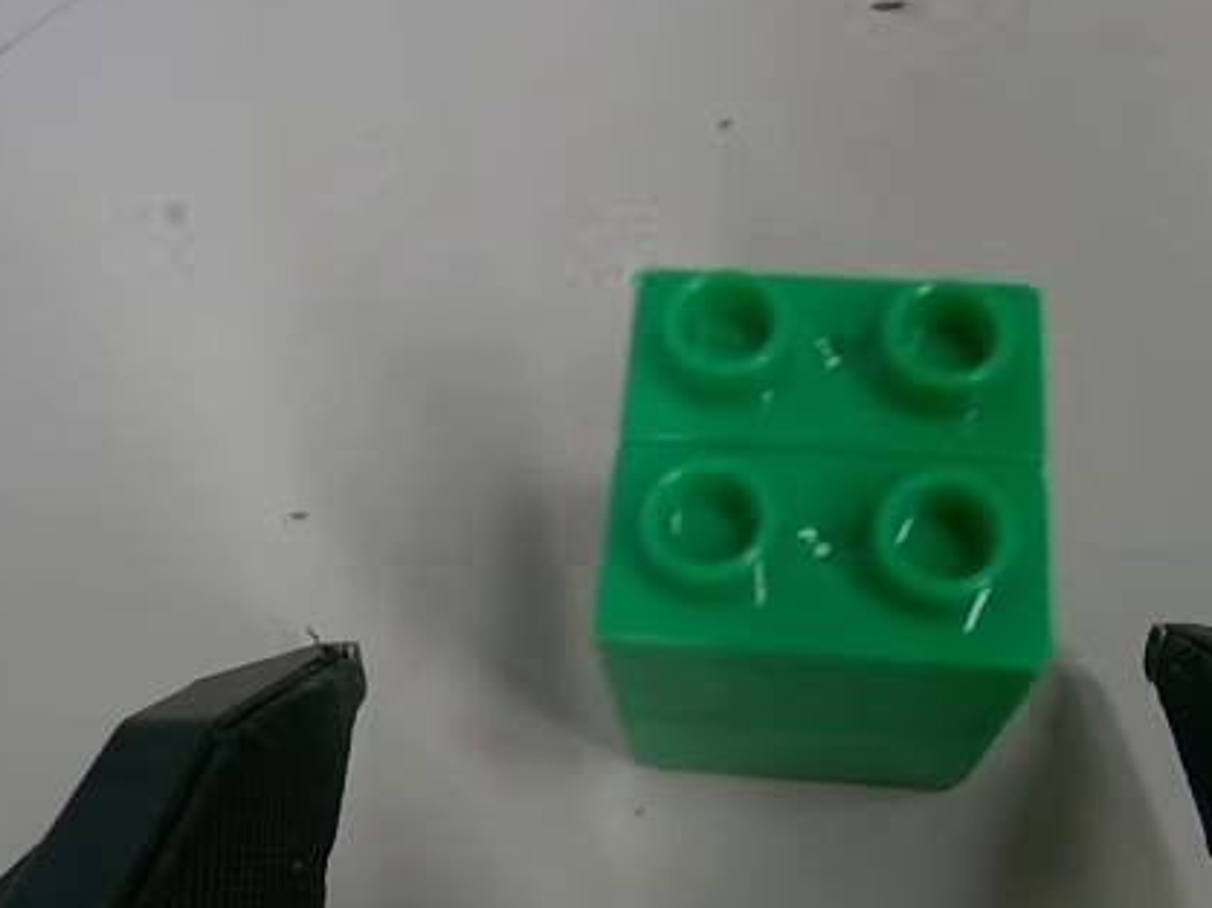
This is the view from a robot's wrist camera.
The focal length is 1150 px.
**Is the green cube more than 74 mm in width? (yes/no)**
No

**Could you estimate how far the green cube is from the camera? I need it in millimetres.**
Roughly 82 mm

